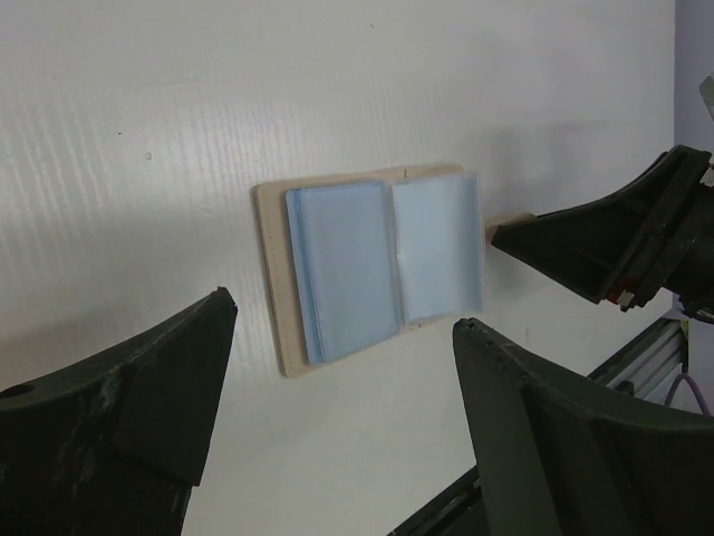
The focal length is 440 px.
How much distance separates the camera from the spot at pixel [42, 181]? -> around 0.163 m
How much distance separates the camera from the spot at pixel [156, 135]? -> around 0.187 m
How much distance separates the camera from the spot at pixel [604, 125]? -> around 0.455 m
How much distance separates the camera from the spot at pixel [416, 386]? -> around 0.302 m
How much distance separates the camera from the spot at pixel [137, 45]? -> around 0.179 m
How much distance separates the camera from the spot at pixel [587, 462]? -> around 0.065 m
